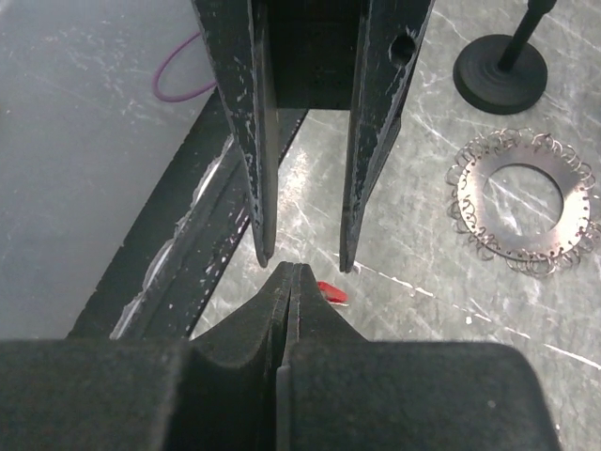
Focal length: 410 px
(1) Which is nearer to us in this shot, the spot at pixel 39,195 or the spot at pixel 395,322? Return JSON.
Solution: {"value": "spot at pixel 395,322"}
(2) How far is the spot at pixel 166,185 located from the spot at pixel 221,243, in m? Return JSON.
Solution: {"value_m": 0.099}
(3) Which of the two, the spot at pixel 220,205 or the spot at pixel 403,23, is further from the camera? Return JSON.
Solution: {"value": "spot at pixel 220,205"}
(4) Distance, the spot at pixel 39,195 to the spot at pixel 220,205, in m? Return JSON.
Solution: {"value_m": 0.221}
